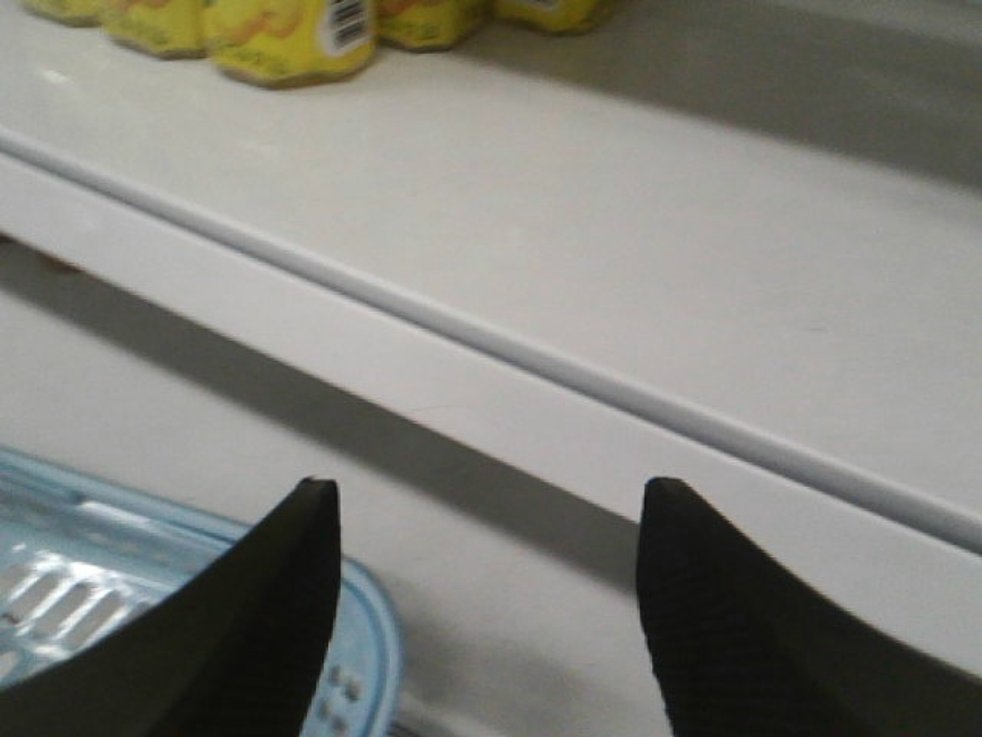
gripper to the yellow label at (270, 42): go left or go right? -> left
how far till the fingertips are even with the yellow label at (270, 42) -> 0.220 m
